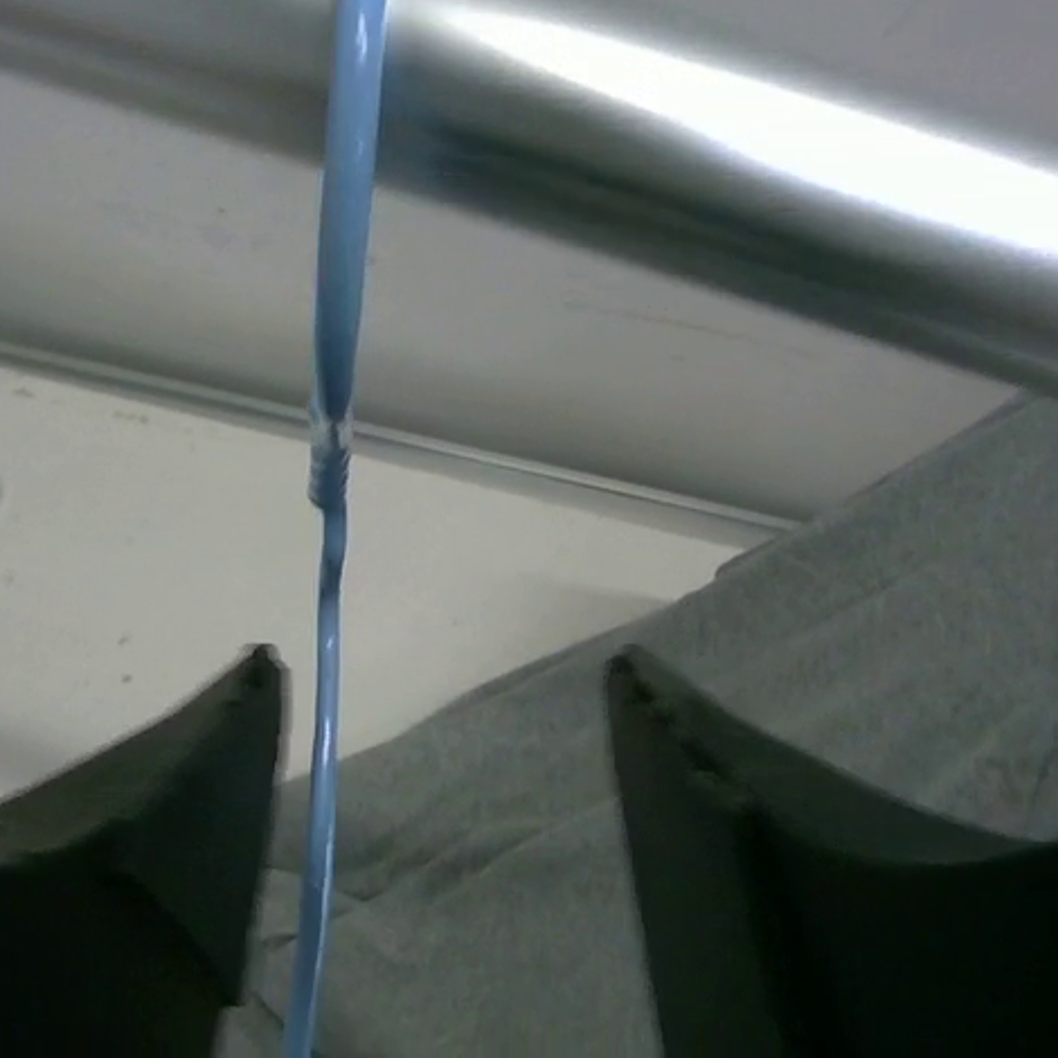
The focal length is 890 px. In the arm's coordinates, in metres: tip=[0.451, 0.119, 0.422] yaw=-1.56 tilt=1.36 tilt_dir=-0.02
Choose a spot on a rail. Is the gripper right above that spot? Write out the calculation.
Rail: pixel (782, 169)
Going straight down, the gripper lands at: (351, 914)
Gap right in the picture ≈ 0.019 m
Gap up in the picture ≈ 0.014 m
Picture right, in the arm's axes = (cos(yaw), sin(yaw)) = (cos(-1.56), sin(-1.56)) = (0.011, -1.000)
Picture up, in the arm's axes = (-sin(yaw), cos(yaw)) = (1.000, 0.011)
Move = gap right * picture right + gap up * picture up = 0.019 * (0.011, -1.000) + 0.014 * (1.000, 0.011) = (0.014, -0.019) m
Target = tip + move = (0.451, 0.119) + (0.014, -0.019) = (0.465, 0.100) m
Length of the move = sqrt(0.014^2 + (-0.019)^2) = 0.024 m
Lined up (within 0.02 m)? 0.024 >= 0.02, so no
